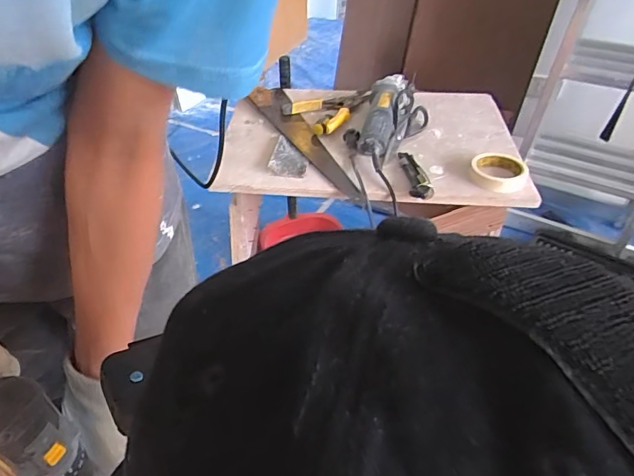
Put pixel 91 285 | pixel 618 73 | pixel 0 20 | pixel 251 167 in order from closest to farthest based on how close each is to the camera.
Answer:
1. pixel 0 20
2. pixel 91 285
3. pixel 251 167
4. pixel 618 73

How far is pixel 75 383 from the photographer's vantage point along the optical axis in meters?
0.400

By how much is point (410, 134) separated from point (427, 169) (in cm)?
12.1

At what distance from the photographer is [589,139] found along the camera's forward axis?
1.567 m

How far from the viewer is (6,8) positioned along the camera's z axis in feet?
0.561

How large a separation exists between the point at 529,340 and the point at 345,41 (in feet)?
5.898

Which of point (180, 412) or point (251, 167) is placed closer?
point (180, 412)

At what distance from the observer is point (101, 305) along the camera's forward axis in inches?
14.80

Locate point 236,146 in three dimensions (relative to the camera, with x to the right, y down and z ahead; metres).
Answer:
(-0.175, -0.192, 0.961)

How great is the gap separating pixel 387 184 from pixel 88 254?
23.97 inches

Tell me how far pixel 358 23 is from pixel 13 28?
170.5cm

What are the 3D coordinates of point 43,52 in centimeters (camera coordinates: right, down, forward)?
(-12.9, -8.7, 20.3)

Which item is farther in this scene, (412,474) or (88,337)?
(88,337)

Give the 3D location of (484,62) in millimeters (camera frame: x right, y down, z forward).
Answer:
(523, -562, 1593)

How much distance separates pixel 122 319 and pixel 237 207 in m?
0.628

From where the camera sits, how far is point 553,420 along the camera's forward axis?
0.254ft

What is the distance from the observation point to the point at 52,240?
398 mm

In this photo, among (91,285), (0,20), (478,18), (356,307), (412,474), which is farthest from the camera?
(478,18)

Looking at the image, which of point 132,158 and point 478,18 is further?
point 478,18

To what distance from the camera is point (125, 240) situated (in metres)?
0.360

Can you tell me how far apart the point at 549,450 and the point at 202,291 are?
84 millimetres

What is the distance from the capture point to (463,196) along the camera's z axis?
854 millimetres

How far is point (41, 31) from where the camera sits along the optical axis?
0.189 m
